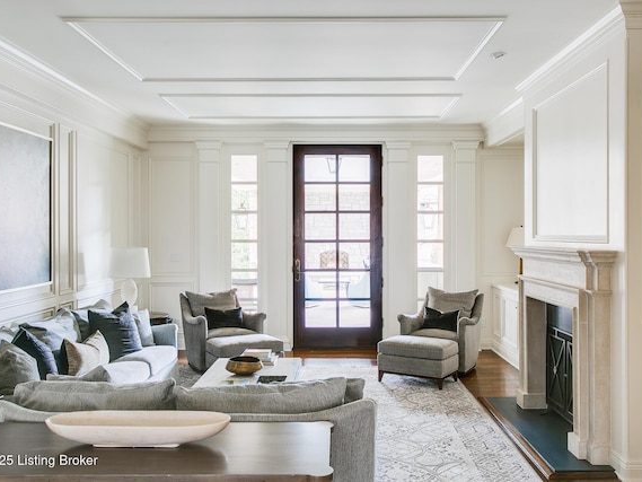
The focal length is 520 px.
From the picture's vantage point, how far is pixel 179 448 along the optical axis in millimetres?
1665

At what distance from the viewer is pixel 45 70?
13.4 feet

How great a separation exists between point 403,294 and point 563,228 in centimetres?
292

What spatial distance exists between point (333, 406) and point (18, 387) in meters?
1.29

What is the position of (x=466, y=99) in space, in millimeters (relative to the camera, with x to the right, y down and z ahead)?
(1451, -1405, 5128)

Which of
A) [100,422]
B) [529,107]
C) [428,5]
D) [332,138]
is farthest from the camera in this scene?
[332,138]

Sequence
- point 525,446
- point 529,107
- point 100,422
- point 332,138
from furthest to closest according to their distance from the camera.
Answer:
point 332,138 > point 529,107 > point 525,446 > point 100,422

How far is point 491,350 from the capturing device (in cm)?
647

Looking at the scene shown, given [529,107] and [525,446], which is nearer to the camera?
[525,446]

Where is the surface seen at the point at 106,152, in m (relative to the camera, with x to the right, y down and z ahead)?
(-2.29, -0.94, 5.58)

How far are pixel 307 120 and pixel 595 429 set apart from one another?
170 inches

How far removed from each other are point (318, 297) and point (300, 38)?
3749 millimetres

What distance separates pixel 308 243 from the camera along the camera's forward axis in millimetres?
6580

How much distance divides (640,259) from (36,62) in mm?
4359

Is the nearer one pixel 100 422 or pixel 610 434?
pixel 100 422

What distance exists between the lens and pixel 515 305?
5.72m

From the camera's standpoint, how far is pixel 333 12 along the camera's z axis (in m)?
3.06

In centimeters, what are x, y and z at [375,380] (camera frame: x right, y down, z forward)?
(54, 140, 516)

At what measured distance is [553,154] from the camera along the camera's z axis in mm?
3931

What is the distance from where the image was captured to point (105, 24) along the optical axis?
3.25 m

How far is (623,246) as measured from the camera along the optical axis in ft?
9.84

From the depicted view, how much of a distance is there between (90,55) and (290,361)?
9.33ft
